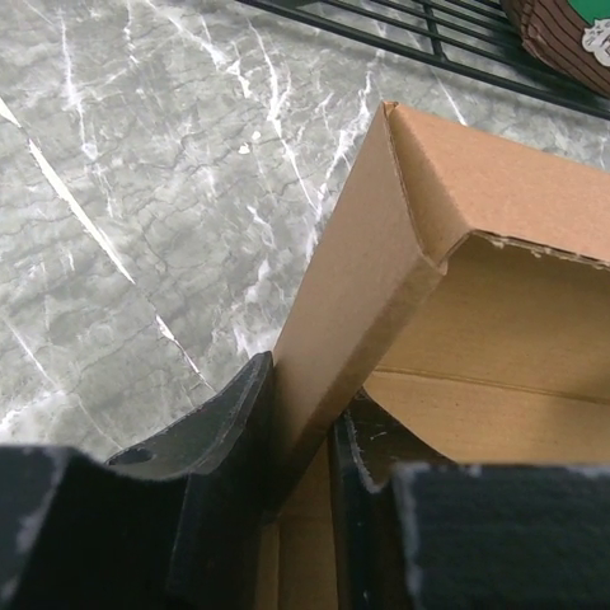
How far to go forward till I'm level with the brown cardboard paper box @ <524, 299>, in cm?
1.9 centimetres.
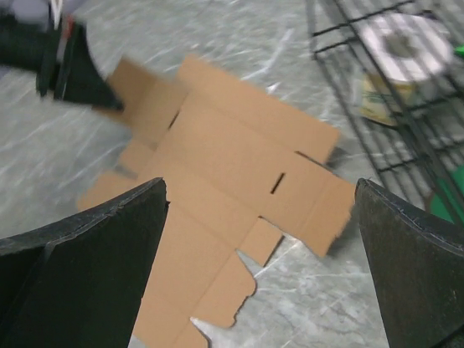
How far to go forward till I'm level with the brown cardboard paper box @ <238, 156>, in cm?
18.5 centimetres.
